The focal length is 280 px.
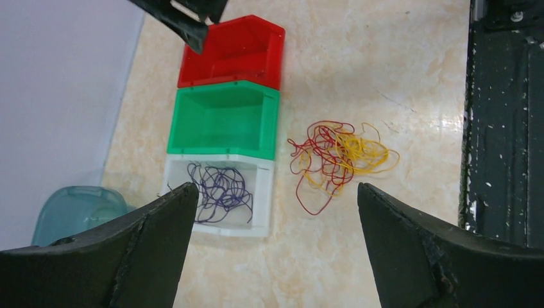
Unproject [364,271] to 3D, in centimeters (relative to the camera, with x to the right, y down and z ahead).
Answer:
(12.5, 16.7, 39.3)

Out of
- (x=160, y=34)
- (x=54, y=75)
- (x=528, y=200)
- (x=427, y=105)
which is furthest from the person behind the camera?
(x=160, y=34)

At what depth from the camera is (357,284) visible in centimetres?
39.3

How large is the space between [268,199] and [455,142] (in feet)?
0.93

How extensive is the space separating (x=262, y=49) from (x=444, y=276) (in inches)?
20.84

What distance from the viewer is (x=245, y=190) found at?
1.586 feet

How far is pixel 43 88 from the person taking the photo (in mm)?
551

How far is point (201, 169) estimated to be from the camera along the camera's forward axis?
509 millimetres

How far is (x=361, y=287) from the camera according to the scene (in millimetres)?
390

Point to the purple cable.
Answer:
(219,188)

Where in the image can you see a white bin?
(263, 199)

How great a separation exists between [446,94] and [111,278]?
0.46 meters

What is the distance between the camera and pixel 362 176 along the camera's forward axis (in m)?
0.42

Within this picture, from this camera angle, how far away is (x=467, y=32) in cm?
40.6

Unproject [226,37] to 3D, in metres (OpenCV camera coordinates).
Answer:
(-0.094, -0.219, 0.519)

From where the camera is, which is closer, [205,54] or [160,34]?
[205,54]

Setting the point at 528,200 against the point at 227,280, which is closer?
the point at 528,200

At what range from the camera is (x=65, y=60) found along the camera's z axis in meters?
0.58

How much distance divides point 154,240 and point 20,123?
622 millimetres
